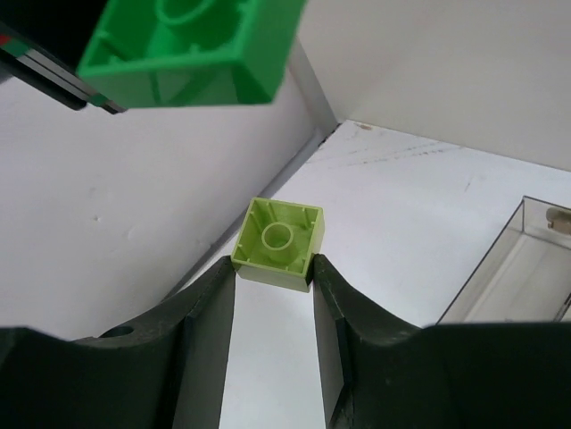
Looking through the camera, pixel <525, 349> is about 3.3 centimetres away.
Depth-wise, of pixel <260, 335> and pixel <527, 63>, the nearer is pixel <527, 63>.
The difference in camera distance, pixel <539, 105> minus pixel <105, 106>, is 27.8 centimetres.
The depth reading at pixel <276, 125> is 74.1 centimetres.
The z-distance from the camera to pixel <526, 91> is 39.0 centimetres.
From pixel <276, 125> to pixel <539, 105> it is 47.0 centimetres.
